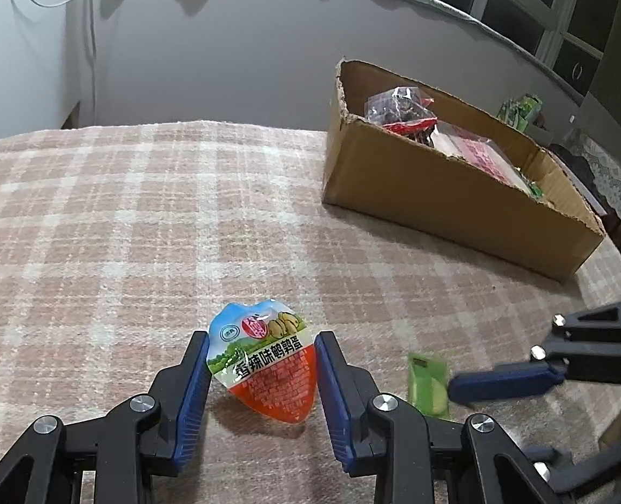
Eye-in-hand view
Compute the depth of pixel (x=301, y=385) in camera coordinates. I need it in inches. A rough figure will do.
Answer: I'd estimate 4 in.
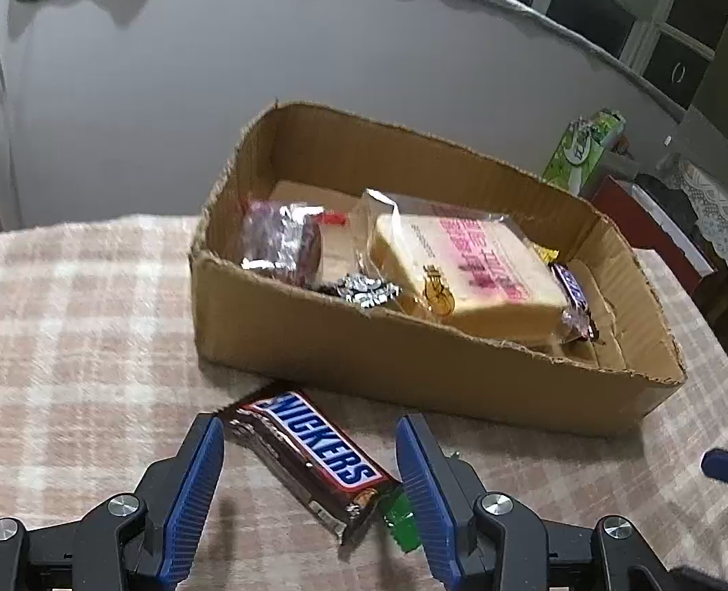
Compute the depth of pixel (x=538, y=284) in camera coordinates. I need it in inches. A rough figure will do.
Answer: I'd estimate 9 in.
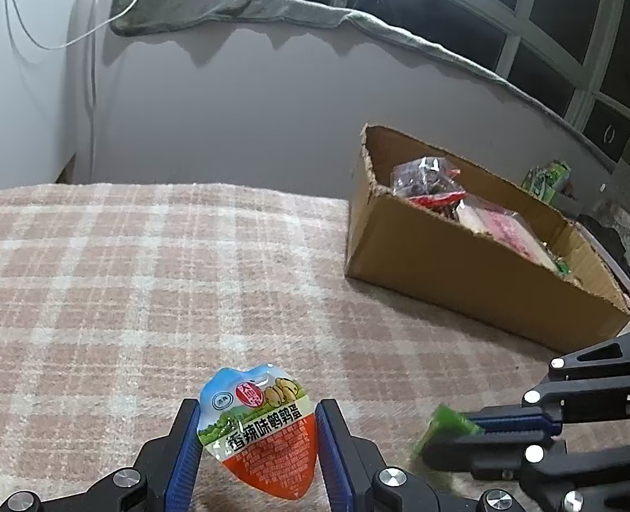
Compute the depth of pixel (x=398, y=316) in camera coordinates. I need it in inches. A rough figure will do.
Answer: I'd estimate 9 in.
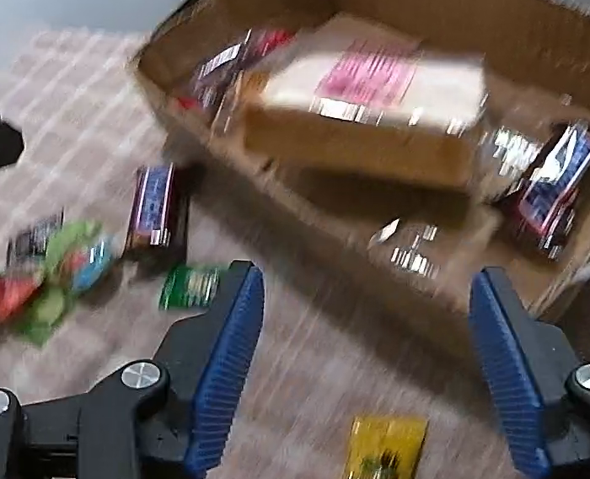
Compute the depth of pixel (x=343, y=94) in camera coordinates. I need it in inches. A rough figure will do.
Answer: I'd estimate 9 in.
